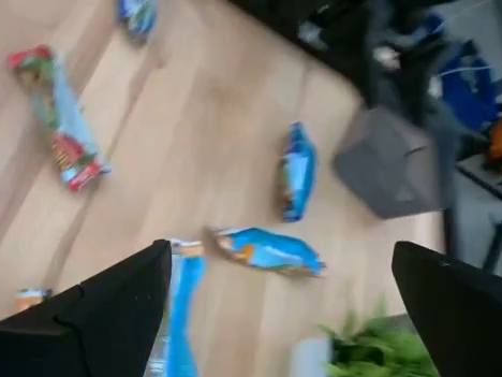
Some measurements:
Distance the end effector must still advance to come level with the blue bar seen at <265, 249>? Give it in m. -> 0.22 metres
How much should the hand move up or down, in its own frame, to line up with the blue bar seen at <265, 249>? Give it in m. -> 0.12 metres down
